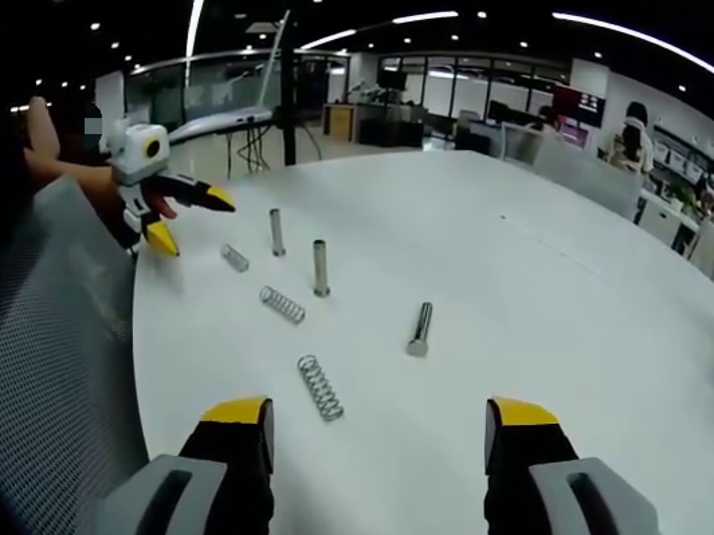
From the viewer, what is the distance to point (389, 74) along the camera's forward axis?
4.05m

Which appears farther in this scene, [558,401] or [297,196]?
[297,196]

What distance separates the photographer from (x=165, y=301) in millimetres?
272

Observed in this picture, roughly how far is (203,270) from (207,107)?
17.986 feet

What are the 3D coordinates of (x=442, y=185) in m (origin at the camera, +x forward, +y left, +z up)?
(0.640, -0.201, 0.198)

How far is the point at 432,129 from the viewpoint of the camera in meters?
4.79

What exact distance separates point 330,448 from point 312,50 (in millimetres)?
6927

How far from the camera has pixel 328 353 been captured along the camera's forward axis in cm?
22.7

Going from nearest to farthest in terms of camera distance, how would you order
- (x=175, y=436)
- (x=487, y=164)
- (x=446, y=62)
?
(x=175, y=436) < (x=487, y=164) < (x=446, y=62)

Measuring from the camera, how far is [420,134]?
4.64 m

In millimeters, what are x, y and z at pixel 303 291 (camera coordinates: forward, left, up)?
(293, 55, -25)

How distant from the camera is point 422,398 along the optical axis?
19.0 centimetres

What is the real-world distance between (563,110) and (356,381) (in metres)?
4.48

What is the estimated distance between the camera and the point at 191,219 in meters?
0.46

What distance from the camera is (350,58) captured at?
16.756 feet

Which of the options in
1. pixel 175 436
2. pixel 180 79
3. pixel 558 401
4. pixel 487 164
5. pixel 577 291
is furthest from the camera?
pixel 180 79

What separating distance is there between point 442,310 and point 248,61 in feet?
19.02

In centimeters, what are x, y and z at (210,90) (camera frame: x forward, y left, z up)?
(400.1, 273.5, 329.8)

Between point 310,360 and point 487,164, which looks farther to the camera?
point 487,164

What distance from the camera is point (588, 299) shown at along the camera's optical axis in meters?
0.29

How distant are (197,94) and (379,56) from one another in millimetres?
3932

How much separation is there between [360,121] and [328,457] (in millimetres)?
5392

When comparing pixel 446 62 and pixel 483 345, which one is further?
pixel 446 62
